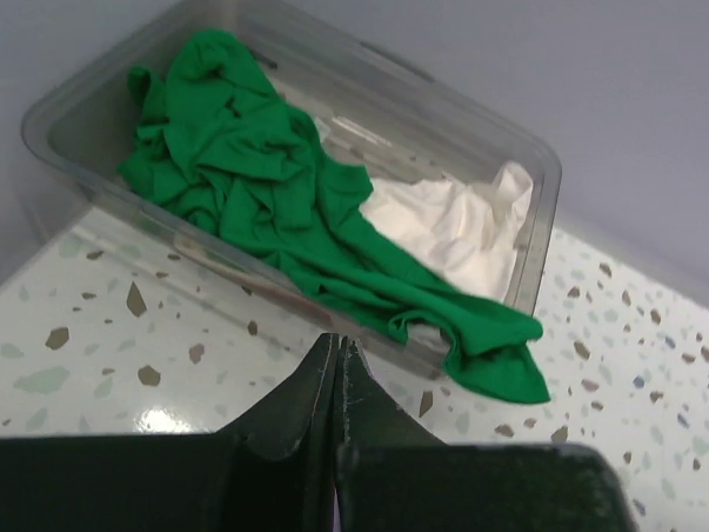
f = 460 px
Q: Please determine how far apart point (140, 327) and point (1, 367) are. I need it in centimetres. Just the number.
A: 9.6
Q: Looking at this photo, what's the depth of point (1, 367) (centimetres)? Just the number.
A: 33.8
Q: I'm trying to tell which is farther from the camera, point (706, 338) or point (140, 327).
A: point (706, 338)
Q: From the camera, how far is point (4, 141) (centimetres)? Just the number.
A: 34.9
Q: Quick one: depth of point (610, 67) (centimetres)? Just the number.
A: 42.9
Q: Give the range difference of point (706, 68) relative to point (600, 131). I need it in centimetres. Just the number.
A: -7.9
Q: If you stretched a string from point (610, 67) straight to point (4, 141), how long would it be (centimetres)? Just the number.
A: 52.4
